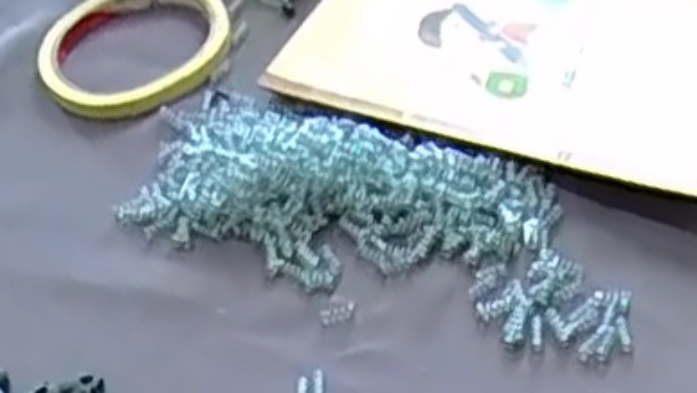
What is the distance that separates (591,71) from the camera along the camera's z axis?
493 mm

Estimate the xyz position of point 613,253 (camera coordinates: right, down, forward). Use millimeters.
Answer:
(102, 22, 428)

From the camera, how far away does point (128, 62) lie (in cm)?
54.6

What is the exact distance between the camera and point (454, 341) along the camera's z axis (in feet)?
1.340

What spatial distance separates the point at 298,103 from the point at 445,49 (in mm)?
73

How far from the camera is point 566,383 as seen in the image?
391 mm

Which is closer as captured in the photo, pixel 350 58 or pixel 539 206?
pixel 539 206

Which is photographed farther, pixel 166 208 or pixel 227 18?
pixel 227 18

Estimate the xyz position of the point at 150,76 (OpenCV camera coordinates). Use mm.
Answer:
(-93, -56, 534)

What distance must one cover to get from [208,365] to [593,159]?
174mm

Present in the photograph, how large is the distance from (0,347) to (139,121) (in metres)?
0.132

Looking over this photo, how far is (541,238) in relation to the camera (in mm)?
435

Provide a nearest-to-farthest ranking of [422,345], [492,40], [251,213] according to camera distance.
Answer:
1. [422,345]
2. [251,213]
3. [492,40]

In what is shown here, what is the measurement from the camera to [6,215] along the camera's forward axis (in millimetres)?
485

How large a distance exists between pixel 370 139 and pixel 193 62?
0.111 meters

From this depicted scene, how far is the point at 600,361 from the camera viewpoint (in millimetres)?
396

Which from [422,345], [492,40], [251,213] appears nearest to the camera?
[422,345]

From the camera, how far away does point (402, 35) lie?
526mm

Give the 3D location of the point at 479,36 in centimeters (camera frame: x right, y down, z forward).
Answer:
(6.1, -7.4, 51.6)

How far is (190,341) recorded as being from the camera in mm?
424

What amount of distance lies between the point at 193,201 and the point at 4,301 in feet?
0.274

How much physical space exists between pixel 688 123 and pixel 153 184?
22.8 centimetres

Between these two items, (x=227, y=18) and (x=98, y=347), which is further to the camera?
(x=227, y=18)
